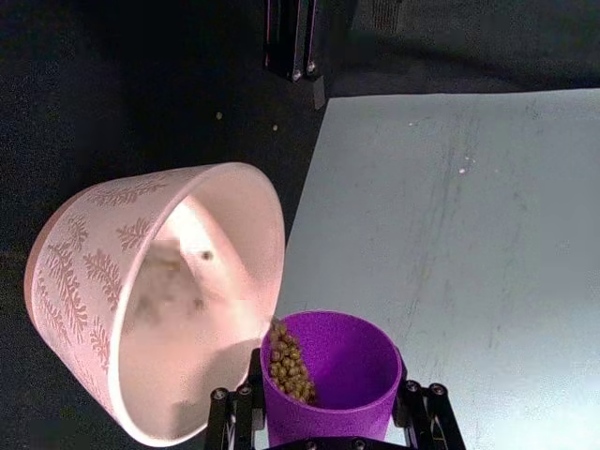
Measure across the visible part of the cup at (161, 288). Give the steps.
Physical size ≈ 12.4 cm
Edges: (73, 373), (271, 185)
Size in pixels = √((271 − 73)² + (373 − 185)²) = 273 px
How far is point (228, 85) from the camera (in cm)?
28.3
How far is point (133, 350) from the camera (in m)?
0.212
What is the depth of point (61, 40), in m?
0.163
